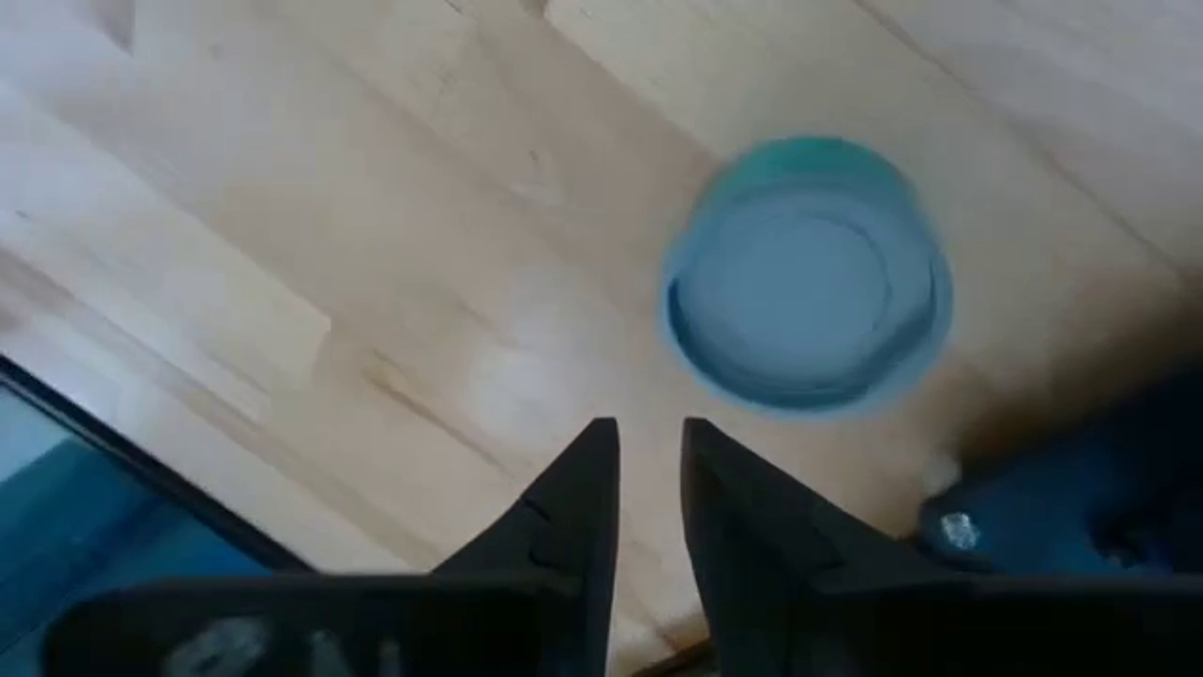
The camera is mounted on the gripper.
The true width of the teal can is 63 millimetres.
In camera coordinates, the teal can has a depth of 141 millimetres.
